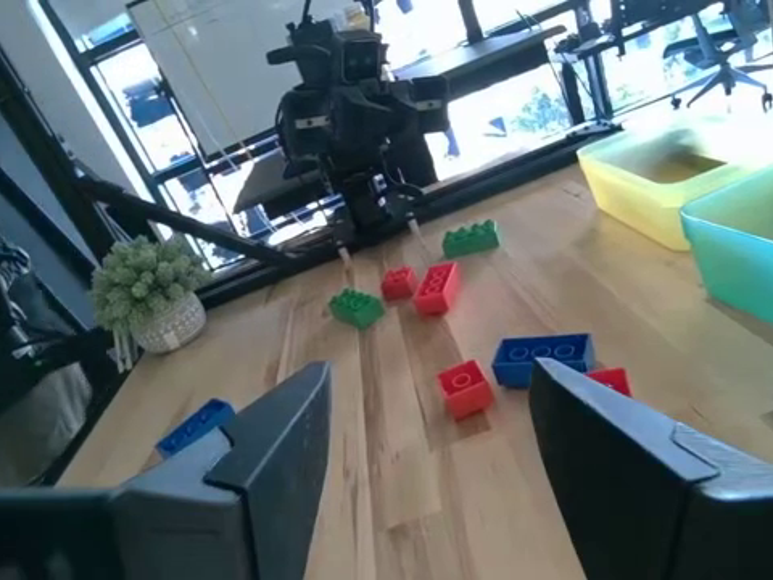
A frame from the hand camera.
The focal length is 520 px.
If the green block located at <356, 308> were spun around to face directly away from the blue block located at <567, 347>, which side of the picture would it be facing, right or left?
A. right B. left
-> B
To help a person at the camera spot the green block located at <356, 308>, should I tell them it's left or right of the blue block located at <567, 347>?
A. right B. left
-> B
